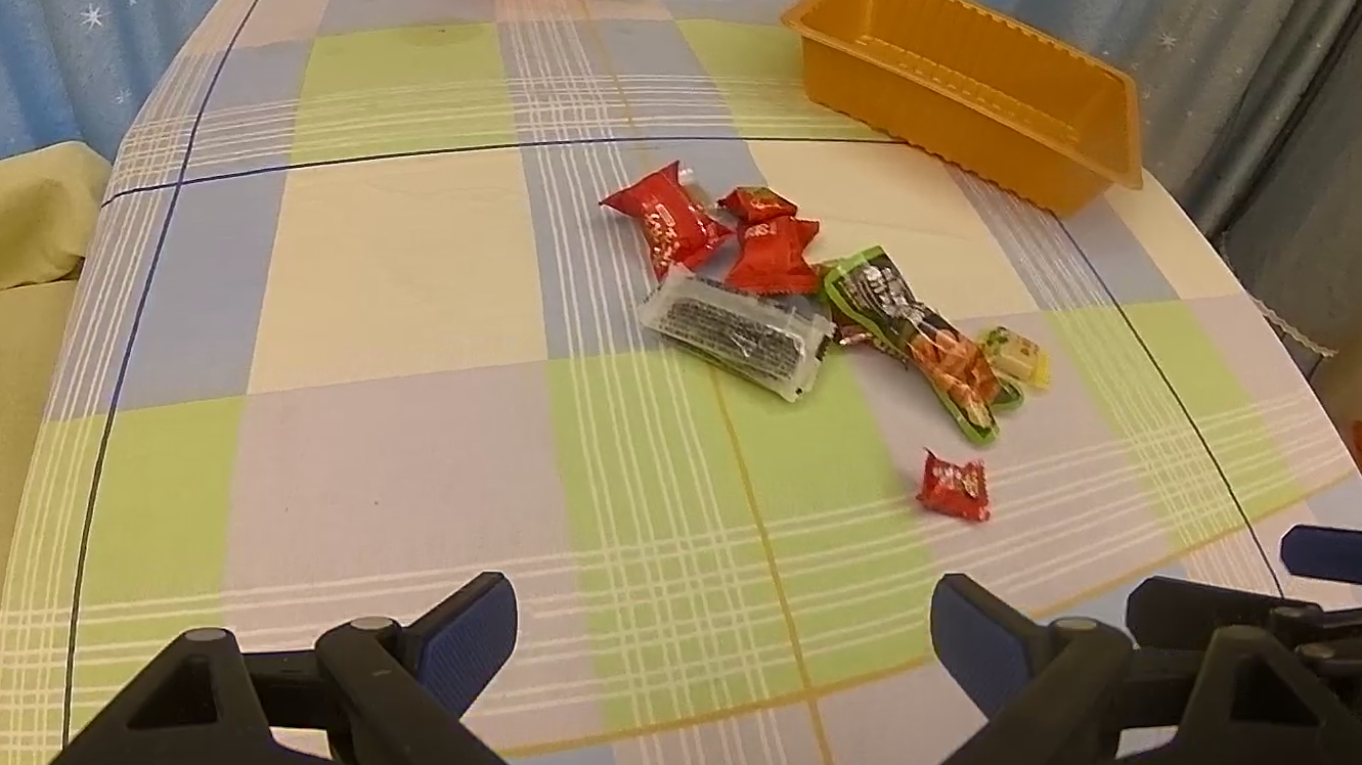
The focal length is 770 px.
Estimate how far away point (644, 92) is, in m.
0.508
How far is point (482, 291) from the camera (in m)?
0.370
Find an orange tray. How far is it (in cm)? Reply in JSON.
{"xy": [917, 35], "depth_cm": 61.5}
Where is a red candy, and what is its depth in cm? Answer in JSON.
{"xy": [678, 229], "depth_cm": 39.1}
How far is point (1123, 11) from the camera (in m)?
1.059
